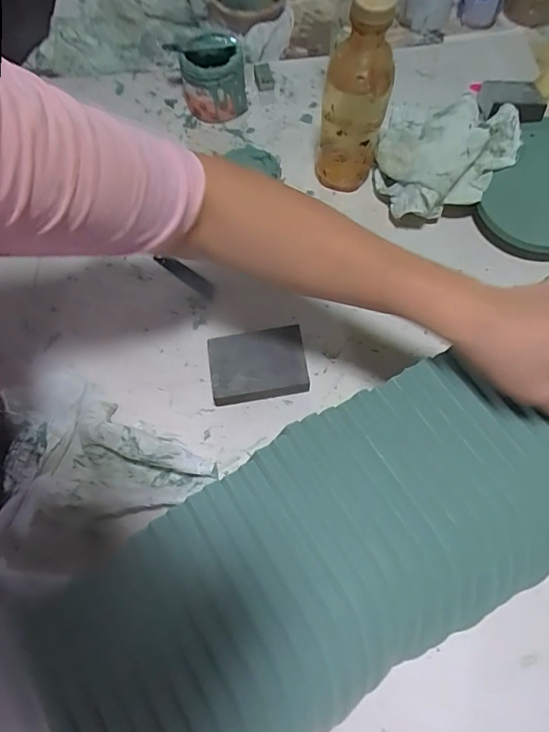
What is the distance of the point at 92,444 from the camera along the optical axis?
42.1 cm

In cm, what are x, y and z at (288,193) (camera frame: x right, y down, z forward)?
(1.0, -12.4, 33.3)

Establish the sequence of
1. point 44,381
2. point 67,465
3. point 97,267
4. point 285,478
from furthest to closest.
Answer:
1. point 97,267
2. point 44,381
3. point 67,465
4. point 285,478

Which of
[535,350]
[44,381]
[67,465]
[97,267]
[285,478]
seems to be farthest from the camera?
[97,267]

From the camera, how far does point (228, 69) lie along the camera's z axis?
1.967 ft

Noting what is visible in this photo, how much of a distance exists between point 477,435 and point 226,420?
244mm

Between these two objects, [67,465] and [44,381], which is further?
[44,381]

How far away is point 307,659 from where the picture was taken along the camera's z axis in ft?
0.95

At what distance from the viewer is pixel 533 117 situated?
0.59m

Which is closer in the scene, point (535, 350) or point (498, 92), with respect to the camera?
point (535, 350)

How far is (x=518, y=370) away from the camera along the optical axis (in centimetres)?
29.4

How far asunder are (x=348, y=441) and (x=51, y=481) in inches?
11.03

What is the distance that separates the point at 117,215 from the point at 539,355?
27.5 centimetres

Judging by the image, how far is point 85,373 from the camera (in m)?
0.50

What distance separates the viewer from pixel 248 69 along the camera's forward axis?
682 millimetres

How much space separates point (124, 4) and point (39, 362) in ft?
2.15

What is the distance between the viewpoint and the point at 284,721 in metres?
0.29

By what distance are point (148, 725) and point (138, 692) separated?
1.9cm

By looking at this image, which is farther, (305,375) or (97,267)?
(97,267)

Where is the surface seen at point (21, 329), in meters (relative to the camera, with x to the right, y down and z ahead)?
(-0.297, -0.043, 0.543)

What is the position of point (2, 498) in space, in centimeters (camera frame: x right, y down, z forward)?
(-24.7, 12.0, 42.0)

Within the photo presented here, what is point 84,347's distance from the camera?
521mm

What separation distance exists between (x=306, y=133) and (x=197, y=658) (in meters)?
0.61
